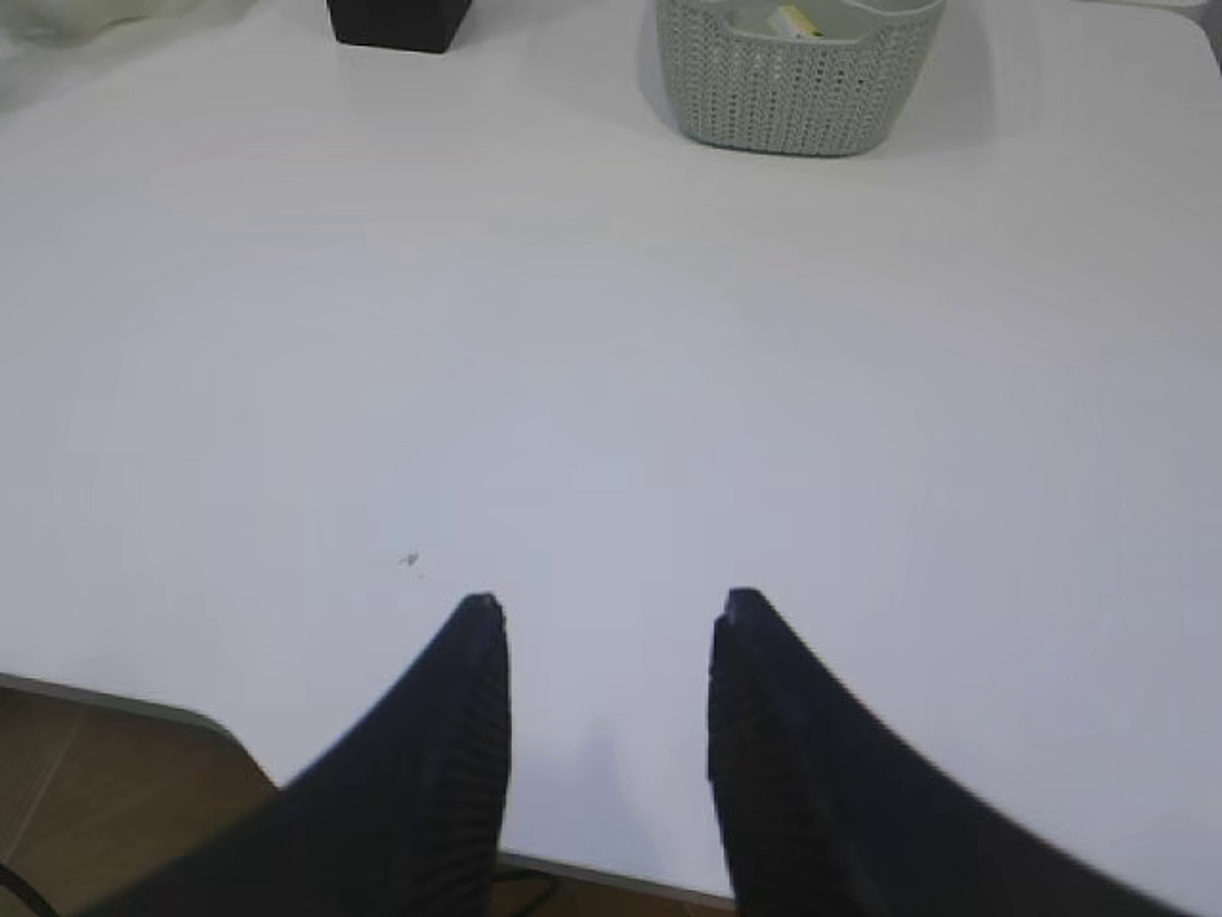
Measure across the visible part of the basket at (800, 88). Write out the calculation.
Real size ≈ 13.4 cm
Opposite edges: (663, 79), (917, 79)
Size in the image = 917 - 663 = 254 px
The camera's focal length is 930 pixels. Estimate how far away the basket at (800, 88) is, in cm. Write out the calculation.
Distance = focal length × real size / size in the image = 930 × 13.4 / 254 = 49.1 cm
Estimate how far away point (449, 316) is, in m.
0.45
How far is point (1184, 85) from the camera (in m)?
0.57
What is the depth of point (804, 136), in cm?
51.4
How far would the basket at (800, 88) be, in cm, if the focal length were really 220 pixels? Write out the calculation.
Distance = focal length × real size / size in the image = 220 × 13.4 / 254 = 11.6 cm
